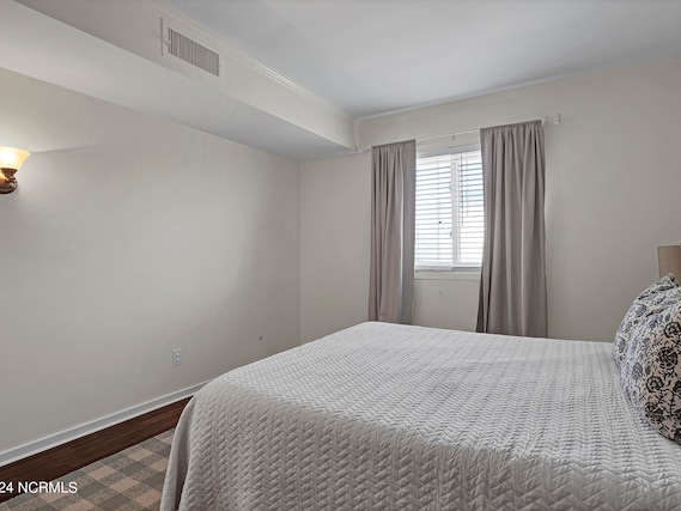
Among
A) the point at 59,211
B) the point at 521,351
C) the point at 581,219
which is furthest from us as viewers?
the point at 581,219

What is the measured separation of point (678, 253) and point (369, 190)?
8.59 feet

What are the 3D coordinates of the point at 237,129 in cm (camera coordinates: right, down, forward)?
(-88, -107, 349)

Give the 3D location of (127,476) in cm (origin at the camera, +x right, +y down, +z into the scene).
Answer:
(-111, 115, 215)

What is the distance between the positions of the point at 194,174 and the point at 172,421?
6.42ft

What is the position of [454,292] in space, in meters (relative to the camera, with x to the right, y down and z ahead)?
(1.07, 0.35, 3.77)

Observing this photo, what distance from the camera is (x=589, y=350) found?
2.06 metres

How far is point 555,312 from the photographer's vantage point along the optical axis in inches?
131

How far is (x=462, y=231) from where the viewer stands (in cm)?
376

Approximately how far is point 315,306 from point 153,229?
79.2 inches

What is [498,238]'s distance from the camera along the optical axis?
135 inches

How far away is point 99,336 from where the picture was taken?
2827 millimetres

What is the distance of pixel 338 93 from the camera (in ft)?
11.8

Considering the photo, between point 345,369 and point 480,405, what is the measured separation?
2.12ft

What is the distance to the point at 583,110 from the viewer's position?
3.20 m

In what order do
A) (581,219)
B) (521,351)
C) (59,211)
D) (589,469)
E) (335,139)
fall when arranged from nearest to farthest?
(589,469) → (521,351) → (59,211) → (581,219) → (335,139)

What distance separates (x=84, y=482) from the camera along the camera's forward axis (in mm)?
2113

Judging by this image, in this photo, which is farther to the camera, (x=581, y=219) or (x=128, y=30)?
(x=581, y=219)

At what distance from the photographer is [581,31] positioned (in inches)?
100

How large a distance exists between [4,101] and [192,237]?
1.48 metres

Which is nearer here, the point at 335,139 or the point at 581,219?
the point at 581,219

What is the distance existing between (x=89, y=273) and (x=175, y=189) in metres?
0.94

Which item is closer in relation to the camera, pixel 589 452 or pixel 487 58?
pixel 589 452
